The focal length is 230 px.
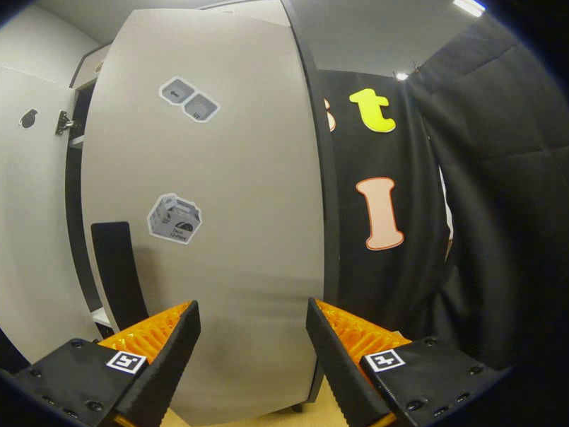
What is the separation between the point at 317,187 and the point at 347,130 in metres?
0.737

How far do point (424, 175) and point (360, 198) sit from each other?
35.5cm

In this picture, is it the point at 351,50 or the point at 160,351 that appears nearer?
the point at 160,351

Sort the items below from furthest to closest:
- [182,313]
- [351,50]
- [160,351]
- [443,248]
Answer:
[351,50] → [443,248] → [182,313] → [160,351]

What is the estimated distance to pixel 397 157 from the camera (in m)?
0.893

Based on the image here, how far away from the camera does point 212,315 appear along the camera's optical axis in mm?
281

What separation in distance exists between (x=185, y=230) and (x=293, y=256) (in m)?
0.143

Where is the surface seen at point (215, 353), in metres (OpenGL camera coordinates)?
(-0.101, -0.260, -0.289)

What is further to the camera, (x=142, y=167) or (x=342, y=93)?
(x=342, y=93)

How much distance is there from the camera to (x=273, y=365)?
298 mm

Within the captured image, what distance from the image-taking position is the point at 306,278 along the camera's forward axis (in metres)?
0.287

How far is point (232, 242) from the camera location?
275mm

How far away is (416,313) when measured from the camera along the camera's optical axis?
84.1cm

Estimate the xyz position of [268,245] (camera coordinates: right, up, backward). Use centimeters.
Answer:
(-1.9, -4.6, -27.9)

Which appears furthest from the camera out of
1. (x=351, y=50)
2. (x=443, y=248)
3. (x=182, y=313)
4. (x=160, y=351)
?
(x=351, y=50)

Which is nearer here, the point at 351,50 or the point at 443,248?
the point at 443,248

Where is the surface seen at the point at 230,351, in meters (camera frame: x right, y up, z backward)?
(-0.076, -0.250, -0.290)

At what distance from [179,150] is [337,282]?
0.957 feet

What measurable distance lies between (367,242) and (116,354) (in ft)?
2.879

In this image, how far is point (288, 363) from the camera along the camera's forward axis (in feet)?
0.983

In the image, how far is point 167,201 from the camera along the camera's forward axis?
26.3 centimetres

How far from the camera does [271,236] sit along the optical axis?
0.278m

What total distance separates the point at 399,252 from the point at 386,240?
0.310ft
